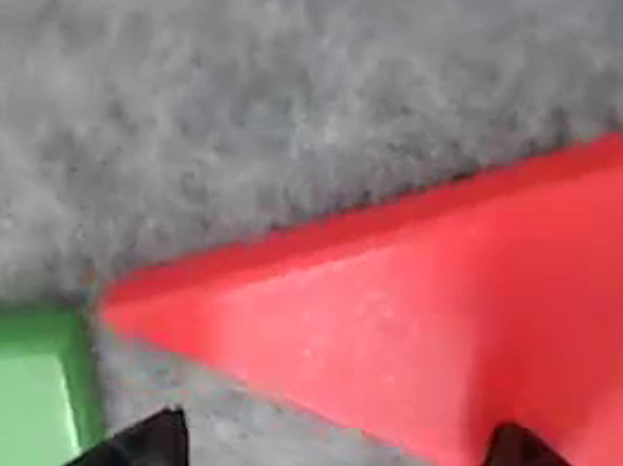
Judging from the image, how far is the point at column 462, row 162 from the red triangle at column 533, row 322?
About 1.9 centimeters.
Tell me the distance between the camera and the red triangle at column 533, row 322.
About 11.7 centimeters.
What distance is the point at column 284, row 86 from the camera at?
About 11.2 centimeters.
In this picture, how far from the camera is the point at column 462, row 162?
About 11.5 centimeters.
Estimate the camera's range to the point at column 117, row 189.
About 11.7 centimeters.
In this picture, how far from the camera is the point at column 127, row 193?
About 11.7 centimeters.
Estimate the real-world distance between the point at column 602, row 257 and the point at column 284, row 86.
About 3.7 centimeters.
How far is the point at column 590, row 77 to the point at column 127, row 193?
About 5.0 centimeters.
